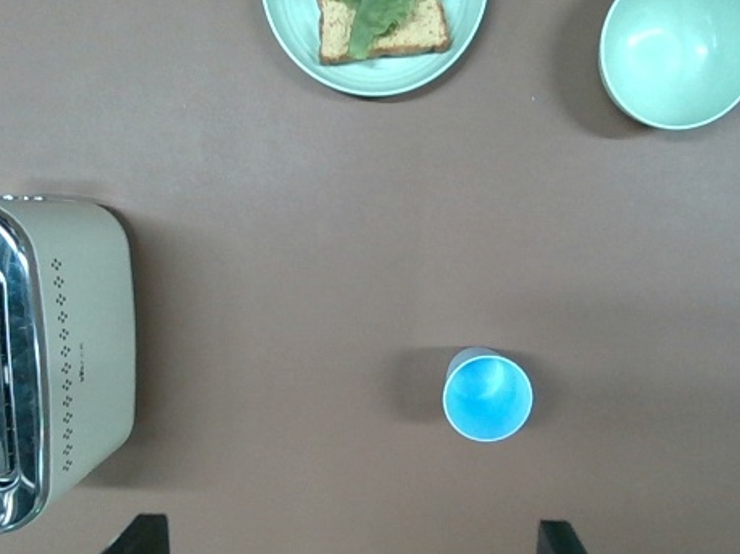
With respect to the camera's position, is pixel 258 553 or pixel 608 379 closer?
pixel 608 379

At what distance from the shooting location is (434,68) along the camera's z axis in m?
0.570

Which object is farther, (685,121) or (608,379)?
(608,379)

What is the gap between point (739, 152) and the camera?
577mm

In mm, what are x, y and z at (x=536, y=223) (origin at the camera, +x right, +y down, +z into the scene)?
(158, -51, 594)

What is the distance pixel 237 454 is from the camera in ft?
2.080

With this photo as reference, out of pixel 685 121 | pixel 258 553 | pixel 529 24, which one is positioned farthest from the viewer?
pixel 258 553

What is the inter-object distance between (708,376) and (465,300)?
0.836ft

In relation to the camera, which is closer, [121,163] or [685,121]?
[685,121]

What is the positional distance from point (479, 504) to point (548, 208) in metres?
0.307

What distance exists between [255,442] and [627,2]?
533mm

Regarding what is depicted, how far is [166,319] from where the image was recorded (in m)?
0.623

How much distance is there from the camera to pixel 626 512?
61.8 cm

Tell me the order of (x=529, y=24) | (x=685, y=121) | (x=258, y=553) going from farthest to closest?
(x=258, y=553) > (x=529, y=24) > (x=685, y=121)

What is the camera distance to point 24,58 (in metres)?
0.604

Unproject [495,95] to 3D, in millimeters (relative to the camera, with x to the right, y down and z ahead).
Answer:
(117, -167, 585)

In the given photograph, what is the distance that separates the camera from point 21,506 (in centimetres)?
46.4

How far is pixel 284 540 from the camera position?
0.641 meters

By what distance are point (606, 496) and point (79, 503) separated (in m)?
0.549

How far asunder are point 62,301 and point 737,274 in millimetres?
598

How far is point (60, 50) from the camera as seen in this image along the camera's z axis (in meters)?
0.602

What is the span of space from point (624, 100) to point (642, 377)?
26.5cm

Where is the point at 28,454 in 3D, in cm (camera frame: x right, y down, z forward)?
(-25.1, 13.1, 45.8)
